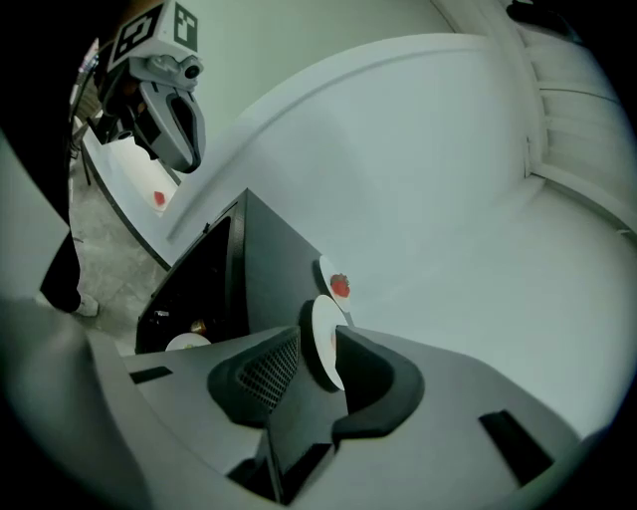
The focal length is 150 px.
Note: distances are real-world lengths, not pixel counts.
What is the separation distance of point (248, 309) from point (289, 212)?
0.564 meters

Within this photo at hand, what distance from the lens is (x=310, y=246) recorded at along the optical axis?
359 mm

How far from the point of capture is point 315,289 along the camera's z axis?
26.2 cm

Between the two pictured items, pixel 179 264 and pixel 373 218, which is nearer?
pixel 179 264

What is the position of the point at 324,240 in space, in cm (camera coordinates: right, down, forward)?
(3.5, -6.1, 71.9)

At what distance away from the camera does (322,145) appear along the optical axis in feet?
1.615

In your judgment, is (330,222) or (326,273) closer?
(326,273)

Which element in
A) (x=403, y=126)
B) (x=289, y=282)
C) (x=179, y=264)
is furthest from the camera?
(x=403, y=126)

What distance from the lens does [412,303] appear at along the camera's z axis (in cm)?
63.5

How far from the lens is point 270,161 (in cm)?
51.4

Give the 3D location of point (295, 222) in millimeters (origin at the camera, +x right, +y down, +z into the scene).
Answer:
(-101, -136, 658)

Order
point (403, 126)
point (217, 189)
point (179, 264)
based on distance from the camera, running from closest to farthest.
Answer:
point (179, 264)
point (403, 126)
point (217, 189)

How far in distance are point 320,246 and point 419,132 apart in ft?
2.237

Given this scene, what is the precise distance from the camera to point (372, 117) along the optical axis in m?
0.430

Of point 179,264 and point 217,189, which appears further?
point 217,189

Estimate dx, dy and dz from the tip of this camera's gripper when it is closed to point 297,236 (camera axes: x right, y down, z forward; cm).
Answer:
(-3.7, -8.8, 20.9)

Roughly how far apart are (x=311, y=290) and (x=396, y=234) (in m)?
0.658

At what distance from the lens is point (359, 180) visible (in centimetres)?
57.0

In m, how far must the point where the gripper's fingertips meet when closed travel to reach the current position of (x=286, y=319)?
0.060

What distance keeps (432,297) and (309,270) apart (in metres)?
0.664

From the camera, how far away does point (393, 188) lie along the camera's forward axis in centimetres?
59.1

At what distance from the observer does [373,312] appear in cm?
71.6

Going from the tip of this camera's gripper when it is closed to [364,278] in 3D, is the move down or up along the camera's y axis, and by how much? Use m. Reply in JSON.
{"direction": "down", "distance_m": 0.098}

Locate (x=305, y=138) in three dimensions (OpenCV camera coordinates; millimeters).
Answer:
(-47, -422, 476)

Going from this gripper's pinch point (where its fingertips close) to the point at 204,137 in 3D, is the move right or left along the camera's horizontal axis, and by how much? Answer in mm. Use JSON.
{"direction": "left", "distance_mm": 128}

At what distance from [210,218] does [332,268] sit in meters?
0.626

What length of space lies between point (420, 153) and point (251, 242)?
747 millimetres
